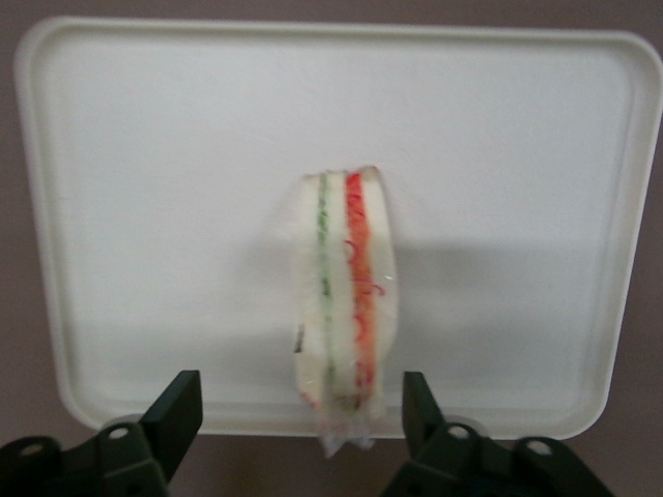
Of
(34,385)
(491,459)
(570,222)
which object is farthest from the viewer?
(34,385)

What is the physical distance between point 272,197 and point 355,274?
74 mm

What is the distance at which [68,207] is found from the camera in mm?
257

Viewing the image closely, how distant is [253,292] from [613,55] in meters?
0.266

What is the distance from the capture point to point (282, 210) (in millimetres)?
259

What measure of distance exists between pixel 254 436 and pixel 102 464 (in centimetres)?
21.7

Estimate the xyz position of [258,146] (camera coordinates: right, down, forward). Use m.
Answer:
(-0.047, -0.067, 0.250)

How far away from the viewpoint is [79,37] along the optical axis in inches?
9.24

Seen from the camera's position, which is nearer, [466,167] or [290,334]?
[466,167]

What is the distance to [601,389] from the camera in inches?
11.21

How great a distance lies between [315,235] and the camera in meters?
0.238

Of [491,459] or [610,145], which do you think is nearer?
[491,459]

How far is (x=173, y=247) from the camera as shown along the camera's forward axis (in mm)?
264

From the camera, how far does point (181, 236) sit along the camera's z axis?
26.2 centimetres

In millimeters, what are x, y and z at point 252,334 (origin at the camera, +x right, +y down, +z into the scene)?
(-57, 56, 277)

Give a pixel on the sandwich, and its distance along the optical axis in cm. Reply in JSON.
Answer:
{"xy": [343, 300], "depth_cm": 23.4}

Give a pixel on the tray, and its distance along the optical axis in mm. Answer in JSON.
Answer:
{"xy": [155, 155], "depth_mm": 251}

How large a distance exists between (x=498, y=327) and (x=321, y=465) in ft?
0.544

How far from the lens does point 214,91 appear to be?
9.54 inches
